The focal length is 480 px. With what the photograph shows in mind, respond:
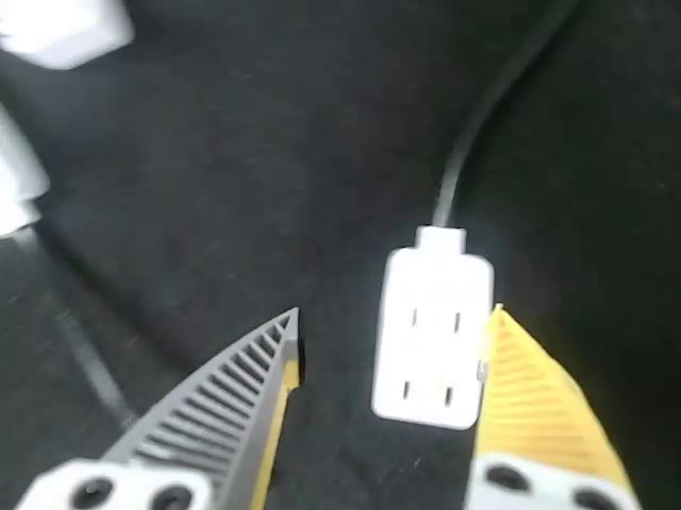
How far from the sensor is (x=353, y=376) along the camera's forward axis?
0.516ft

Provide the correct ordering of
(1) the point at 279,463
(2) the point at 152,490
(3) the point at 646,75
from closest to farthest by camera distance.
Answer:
(2) the point at 152,490 < (3) the point at 646,75 < (1) the point at 279,463

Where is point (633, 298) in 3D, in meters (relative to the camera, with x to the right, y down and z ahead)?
(0.092, 0.015, 0.146)

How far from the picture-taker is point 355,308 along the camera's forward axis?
6.10 inches

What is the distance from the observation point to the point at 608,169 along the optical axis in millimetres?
143

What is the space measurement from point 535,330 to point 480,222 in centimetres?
3.8

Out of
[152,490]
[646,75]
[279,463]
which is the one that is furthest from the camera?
[279,463]

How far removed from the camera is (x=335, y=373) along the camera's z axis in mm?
158

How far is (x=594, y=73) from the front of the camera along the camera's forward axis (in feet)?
0.46

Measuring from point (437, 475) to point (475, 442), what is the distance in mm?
16

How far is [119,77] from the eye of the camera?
0.510 feet

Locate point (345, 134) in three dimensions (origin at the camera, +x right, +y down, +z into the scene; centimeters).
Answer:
(0.5, -3.5, 15.0)

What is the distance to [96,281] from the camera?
16.3 cm

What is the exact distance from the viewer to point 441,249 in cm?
13.6

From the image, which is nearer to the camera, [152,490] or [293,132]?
[152,490]

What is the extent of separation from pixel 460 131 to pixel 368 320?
6.5 cm

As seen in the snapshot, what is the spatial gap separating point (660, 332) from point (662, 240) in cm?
2.8

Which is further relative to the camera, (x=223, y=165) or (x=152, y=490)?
(x=223, y=165)

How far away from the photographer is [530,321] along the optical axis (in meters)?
0.15

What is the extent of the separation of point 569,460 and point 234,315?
0.11 meters

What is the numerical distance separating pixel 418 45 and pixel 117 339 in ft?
0.44

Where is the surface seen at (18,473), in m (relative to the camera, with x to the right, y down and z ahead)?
(-0.112, 0.081, 0.173)
